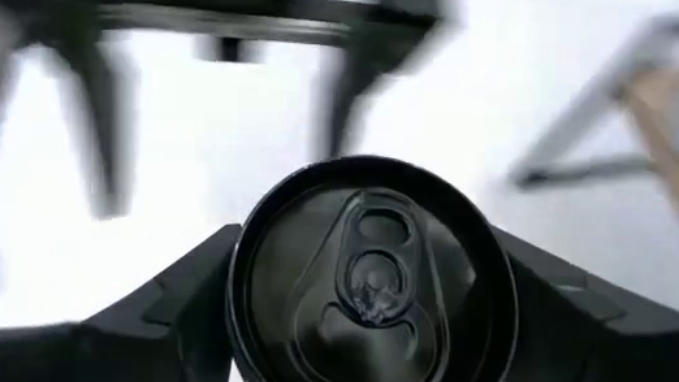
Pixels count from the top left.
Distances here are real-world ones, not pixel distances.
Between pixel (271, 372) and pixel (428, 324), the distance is 3.0 centimeters.
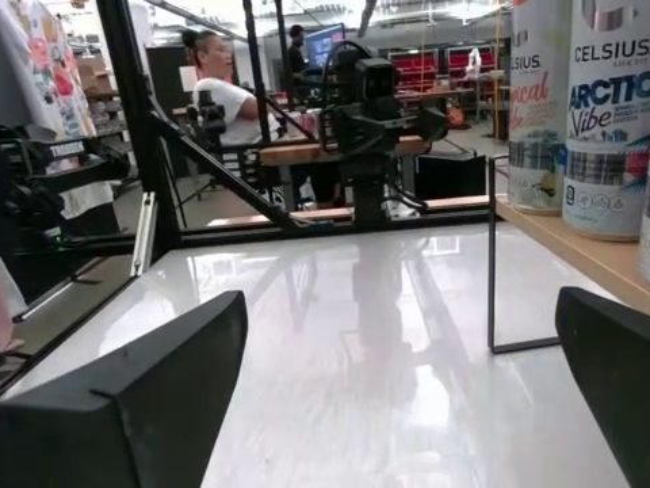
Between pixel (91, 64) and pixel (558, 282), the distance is 474.4 centimeters.
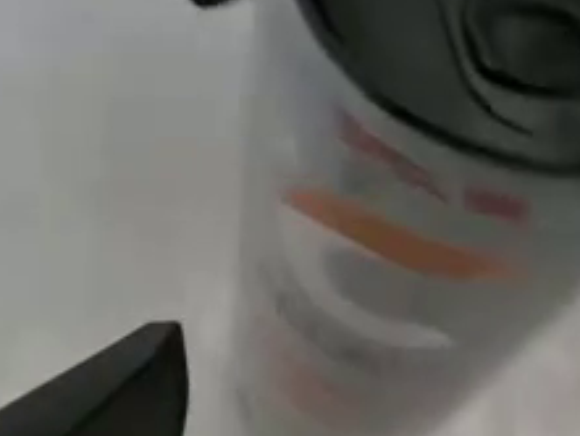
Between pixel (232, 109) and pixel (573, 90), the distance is 18.0 centimeters.
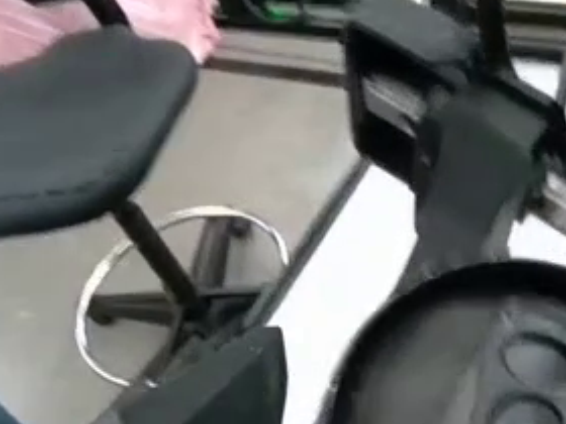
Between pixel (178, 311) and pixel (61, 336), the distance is 35.4 centimeters.
